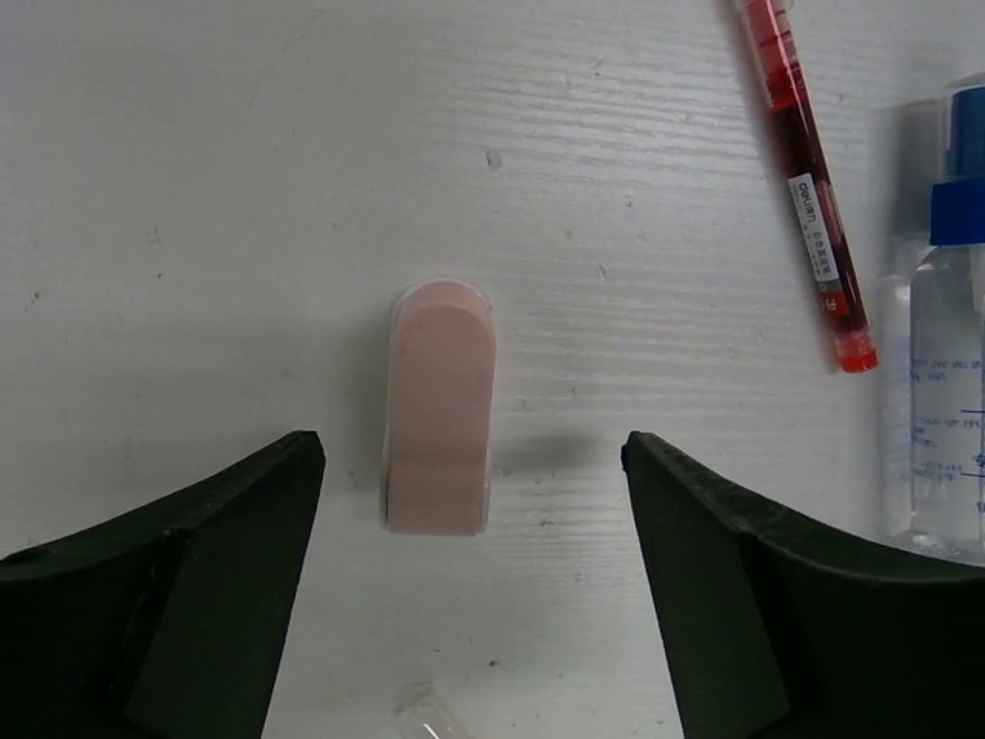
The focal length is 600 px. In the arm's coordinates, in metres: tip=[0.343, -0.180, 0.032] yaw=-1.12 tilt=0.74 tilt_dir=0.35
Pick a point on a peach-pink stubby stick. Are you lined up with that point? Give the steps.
Peach-pink stubby stick: pixel (440, 408)
Spot straight below the gripper: (473, 443)
Error right in the picture: about -0.007 m
Error up in the picture: about 0.012 m
Picture right, in the arm's axes = (cos(yaw), sin(yaw)) = (cos(-1.12), sin(-1.12)) = (0.436, -0.900)
Picture up, in the arm's axes = (-sin(yaw), cos(yaw)) = (0.900, 0.436)
Move = error right * picture right + error up * picture up = -0.007 * (0.436, -0.900) + 0.012 * (0.900, 0.436) = (0.008, 0.012) m
Goal = tip + move = (0.343, -0.180) + (0.008, 0.012) = (0.351, -0.168) m
Length of the move = sqrt(0.008^2 + 0.012^2) = 0.014 m
Lined up (within 0.02 m)? 0.014 < 0.02, so yes
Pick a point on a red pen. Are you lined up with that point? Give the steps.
Red pen: pixel (804, 170)
Spot straight below the gripper: (473, 443)
Error right in the picture: about 0.089 m
Error up in the picture: about 0.068 m
Picture right, in the arm's axes = (cos(yaw), sin(yaw)) = (cos(-1.12), sin(-1.12)) = (0.436, -0.900)
Picture up, in the arm's axes = (-sin(yaw), cos(yaw)) = (0.900, 0.436)
Move = error right * picture right + error up * picture up = 0.089 * (0.436, -0.900) + 0.068 * (0.900, 0.436) = (0.100, -0.050) m
Goal = tip + move = (0.343, -0.180) + (0.100, -0.050) = (0.443, -0.230) m
Length of the move = sqrt(0.100^2 + (-0.050)^2) = 0.112 m
Lined up (within 0.02 m)? 0.112 >= 0.02, so no
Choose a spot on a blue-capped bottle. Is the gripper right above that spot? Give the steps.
Blue-capped bottle: pixel (942, 354)
Spot straight below the gripper: (473, 443)
Error right in the picture: about 0.126 m
Error up in the picture: about 0.020 m
Picture right, in the arm's axes = (cos(yaw), sin(yaw)) = (cos(-1.12), sin(-1.12)) = (0.436, -0.900)
Picture up, in the arm's axes = (-sin(yaw), cos(yaw)) = (0.900, 0.436)
Move = error right * picture right + error up * picture up = 0.126 * (0.436, -0.900) + 0.020 * (0.900, 0.436) = (0.073, -0.105) m
Goal = tip + move = (0.343, -0.180) + (0.073, -0.105) = (0.416, -0.285) m
Length of the move = sqrt(0.073^2 + (-0.105)^2) = 0.128 m
Lined up (within 0.02 m)? 0.128 >= 0.02, so no
